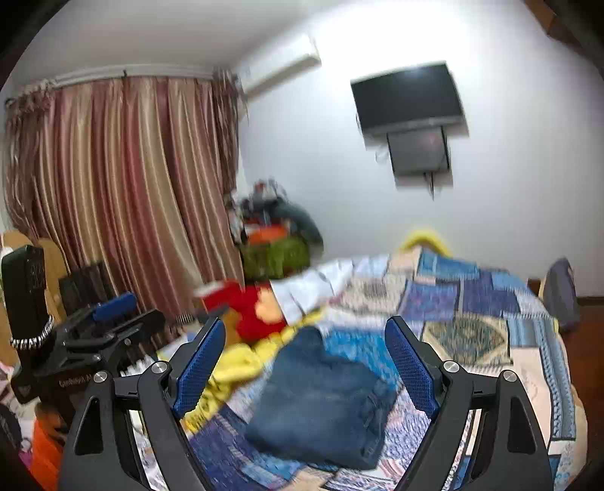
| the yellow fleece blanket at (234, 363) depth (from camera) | 0.5 m |
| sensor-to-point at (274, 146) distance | 2.0 m |
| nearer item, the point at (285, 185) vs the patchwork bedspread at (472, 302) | the patchwork bedspread at (472, 302) |
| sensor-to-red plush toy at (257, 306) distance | 0.8 m |
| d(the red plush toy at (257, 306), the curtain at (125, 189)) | 1.5 m |
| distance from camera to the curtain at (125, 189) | 1.3 m |
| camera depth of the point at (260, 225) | 1.8 m |
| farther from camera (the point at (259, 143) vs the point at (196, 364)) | the point at (259, 143) |
